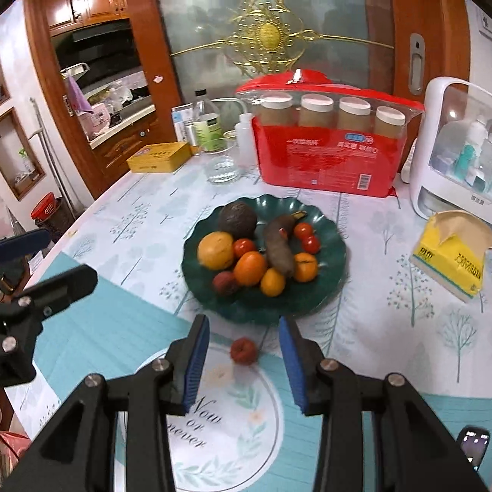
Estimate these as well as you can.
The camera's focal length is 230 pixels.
Operator: Determine whether the orange @ (252, 267) is wider than 86 millimetres.
Robot: No
Operator: Depth of the tomato @ (310, 245) from the viewer, in millimeters?
Robot: 323 millimetres
